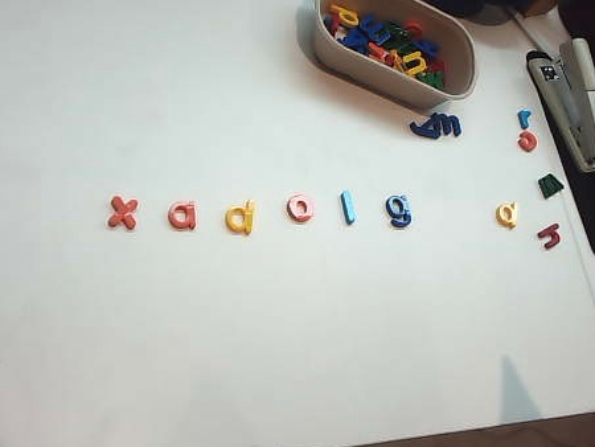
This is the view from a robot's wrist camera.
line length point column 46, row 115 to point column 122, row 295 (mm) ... 158
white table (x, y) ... column 52, row 73
